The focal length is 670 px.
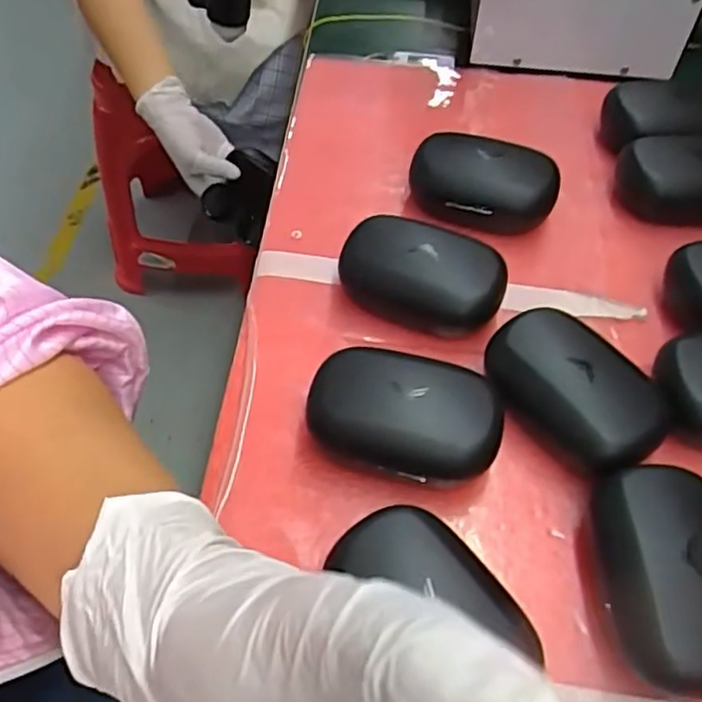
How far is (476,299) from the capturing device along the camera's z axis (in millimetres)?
337

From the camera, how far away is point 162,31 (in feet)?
3.05

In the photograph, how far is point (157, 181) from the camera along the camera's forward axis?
5.088 feet

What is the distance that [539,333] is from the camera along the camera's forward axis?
12.41 inches

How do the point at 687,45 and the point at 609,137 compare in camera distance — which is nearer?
the point at 609,137

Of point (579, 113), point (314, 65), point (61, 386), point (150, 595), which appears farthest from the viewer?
point (314, 65)

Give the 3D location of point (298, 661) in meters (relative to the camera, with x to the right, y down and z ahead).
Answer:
(-0.010, 0.056, 0.122)

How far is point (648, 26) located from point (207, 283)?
3.453ft

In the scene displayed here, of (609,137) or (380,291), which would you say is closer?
(380,291)

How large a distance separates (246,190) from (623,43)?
0.40 m

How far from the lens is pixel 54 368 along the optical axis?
253mm

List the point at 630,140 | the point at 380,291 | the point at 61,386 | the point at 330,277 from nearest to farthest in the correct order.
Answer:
the point at 61,386, the point at 380,291, the point at 330,277, the point at 630,140

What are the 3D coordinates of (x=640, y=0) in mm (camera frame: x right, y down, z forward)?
(189, -229, 440)

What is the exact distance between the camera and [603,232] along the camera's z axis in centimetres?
41.1

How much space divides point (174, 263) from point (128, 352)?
1.08 meters

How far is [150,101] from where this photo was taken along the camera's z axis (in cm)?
73.4

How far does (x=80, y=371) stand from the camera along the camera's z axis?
0.26 m

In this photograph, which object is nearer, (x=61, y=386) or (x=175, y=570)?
(x=175, y=570)

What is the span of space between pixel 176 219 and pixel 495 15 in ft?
4.07

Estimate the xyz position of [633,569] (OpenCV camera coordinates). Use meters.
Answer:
(0.108, 0.083, 0.257)

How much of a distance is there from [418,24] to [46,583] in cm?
50.6

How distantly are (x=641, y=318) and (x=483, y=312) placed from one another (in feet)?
0.30

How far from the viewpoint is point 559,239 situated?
1.341 ft
